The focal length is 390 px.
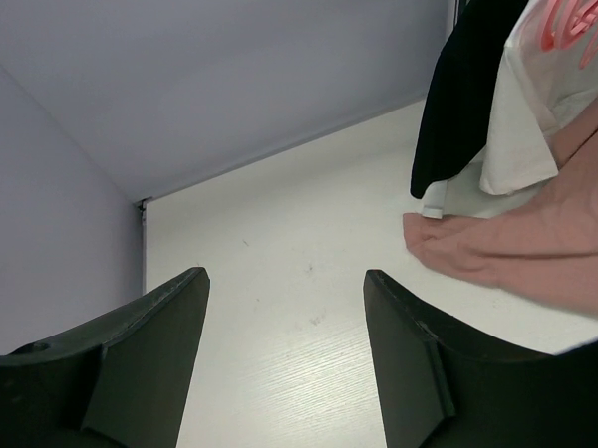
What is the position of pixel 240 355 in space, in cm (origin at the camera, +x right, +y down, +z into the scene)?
(-8.5, 19.2, 56.1)

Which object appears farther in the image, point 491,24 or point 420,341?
point 491,24

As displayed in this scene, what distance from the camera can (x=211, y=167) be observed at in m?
0.83

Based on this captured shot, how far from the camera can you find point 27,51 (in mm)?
579

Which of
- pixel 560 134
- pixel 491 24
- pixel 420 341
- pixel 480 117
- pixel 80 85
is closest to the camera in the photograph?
pixel 420 341

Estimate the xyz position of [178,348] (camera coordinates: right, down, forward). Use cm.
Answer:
(-3.6, 3.7, 11.5)

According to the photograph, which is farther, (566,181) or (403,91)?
(403,91)

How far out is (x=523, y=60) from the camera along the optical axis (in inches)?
15.16

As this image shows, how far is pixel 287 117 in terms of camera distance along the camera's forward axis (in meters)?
0.78

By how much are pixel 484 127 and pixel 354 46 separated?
332 mm

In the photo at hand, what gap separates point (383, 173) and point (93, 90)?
51.1 cm

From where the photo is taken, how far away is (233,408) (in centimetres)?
51.9

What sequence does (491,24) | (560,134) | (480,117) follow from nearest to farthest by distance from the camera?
(491,24)
(480,117)
(560,134)

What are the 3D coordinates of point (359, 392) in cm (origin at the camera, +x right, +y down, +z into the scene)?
(7.6, 21.4, 48.8)

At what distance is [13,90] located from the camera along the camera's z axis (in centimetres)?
58.8

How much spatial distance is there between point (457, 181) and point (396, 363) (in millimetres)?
581

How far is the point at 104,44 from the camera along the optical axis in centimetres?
59.9

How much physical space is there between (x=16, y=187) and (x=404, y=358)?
0.60 metres

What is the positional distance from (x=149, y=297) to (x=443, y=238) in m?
0.54

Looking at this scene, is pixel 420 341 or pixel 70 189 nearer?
pixel 420 341

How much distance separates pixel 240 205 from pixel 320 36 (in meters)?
0.33

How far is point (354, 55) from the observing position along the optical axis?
717mm

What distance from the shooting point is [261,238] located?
677 mm
